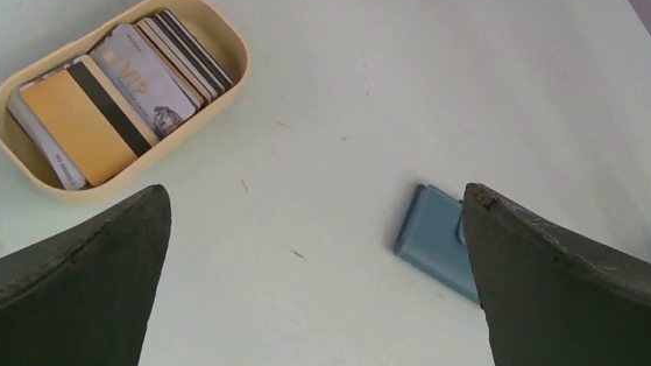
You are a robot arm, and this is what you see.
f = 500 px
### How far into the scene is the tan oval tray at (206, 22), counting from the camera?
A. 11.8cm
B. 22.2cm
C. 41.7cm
C.

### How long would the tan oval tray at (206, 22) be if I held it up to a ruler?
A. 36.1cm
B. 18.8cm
B.

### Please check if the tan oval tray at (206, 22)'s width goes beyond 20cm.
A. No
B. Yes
A.

